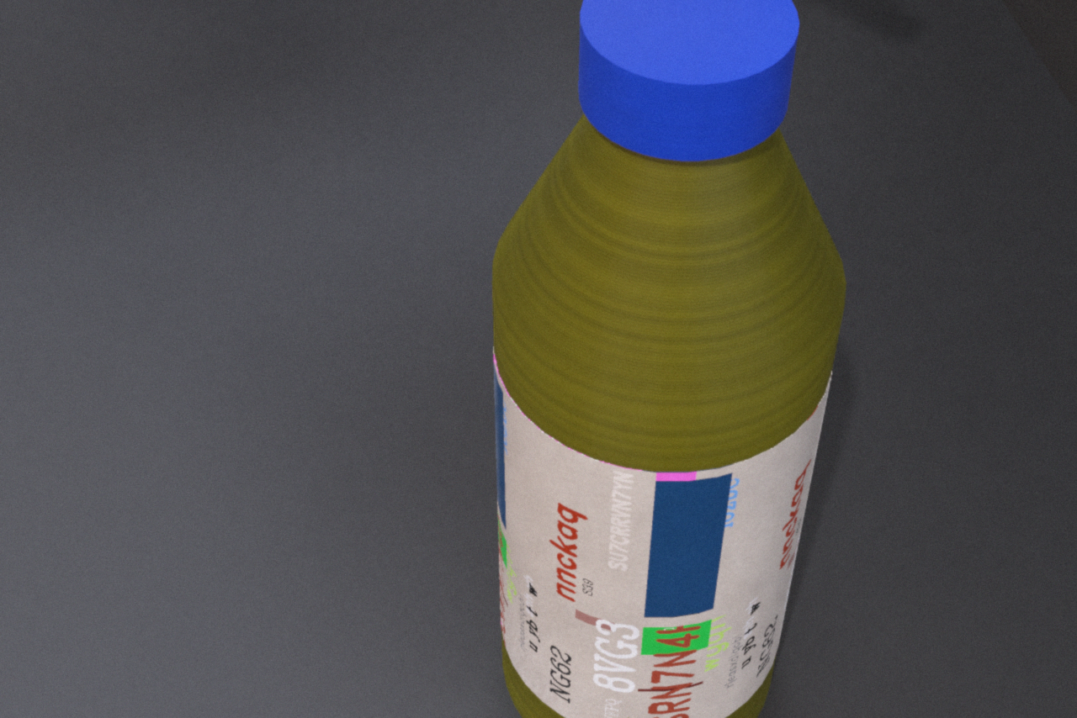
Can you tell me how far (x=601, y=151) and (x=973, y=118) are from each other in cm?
25.9

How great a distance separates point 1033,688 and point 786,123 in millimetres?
187

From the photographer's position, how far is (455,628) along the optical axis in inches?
13.57

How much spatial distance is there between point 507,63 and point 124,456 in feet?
0.569

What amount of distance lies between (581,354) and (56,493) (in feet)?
0.576

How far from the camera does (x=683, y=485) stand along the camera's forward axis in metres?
0.254

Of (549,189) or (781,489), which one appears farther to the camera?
(781,489)

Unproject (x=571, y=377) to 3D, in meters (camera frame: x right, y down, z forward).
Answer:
(0.005, 0.003, 0.243)

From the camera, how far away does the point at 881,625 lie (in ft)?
1.133

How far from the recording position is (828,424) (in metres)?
0.384

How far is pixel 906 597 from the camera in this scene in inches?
13.79

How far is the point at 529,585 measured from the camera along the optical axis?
0.292 m

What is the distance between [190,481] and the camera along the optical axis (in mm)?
372

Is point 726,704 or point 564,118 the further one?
point 564,118

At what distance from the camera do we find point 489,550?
35.9 cm

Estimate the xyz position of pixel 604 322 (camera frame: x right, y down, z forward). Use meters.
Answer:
(0.010, -0.005, 0.238)

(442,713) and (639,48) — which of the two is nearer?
(639,48)
